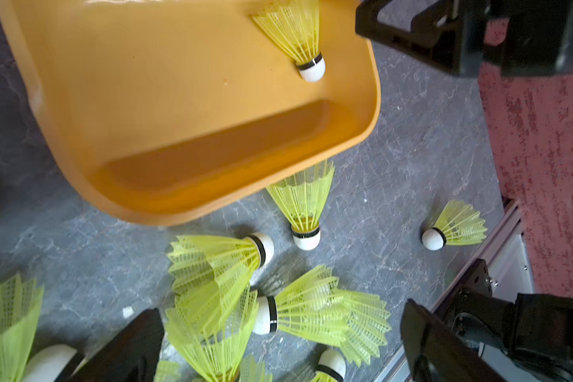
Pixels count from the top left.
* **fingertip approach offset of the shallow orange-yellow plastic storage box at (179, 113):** 14.4 centimeters
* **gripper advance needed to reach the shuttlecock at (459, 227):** 23.3 centimeters
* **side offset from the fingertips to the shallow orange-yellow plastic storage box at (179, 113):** 8.1 centimeters left
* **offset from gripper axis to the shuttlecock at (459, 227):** 24.5 centimeters right, 14.7 centimeters down
